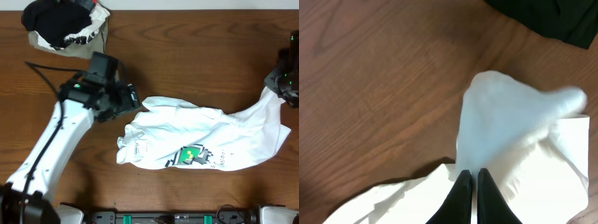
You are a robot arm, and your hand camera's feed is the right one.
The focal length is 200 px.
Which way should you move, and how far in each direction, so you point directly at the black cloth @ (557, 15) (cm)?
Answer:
11.2 cm right / 7.6 cm up
